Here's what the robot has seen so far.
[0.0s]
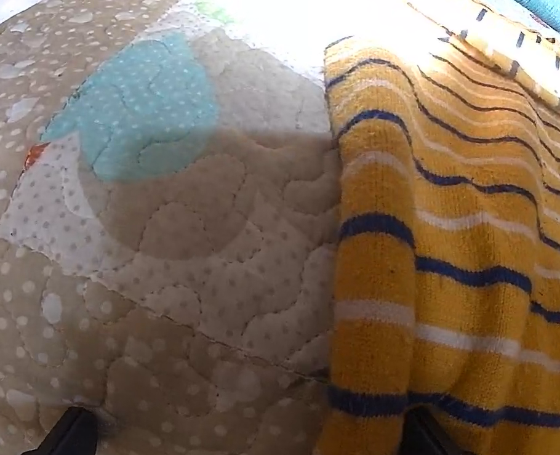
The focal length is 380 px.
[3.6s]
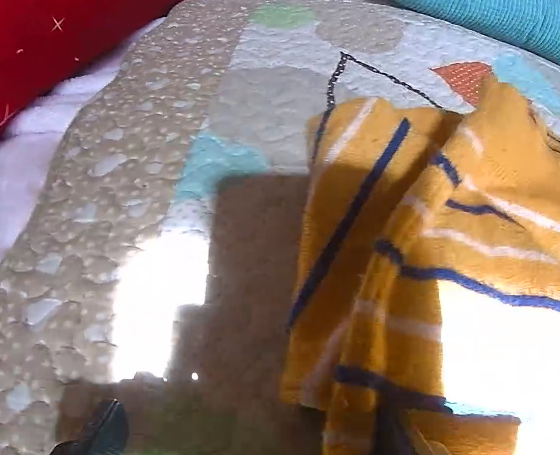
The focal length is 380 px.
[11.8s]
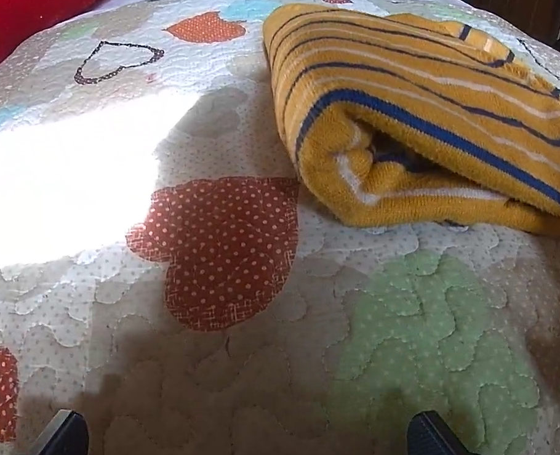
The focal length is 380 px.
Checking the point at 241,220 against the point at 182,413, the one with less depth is the point at 182,413.
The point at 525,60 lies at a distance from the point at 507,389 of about 459 millimeters.
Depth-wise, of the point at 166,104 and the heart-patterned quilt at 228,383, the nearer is the heart-patterned quilt at 228,383.
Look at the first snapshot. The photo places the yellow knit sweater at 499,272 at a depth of 106 millimeters.
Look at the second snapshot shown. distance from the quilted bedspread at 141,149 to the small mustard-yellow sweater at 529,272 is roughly 200 millimeters
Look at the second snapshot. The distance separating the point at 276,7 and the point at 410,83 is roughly 189 millimeters.
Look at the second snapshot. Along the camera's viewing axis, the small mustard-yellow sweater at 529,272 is 116 millimeters out.
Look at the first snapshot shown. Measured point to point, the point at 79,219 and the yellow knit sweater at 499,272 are 130 millimeters apart.
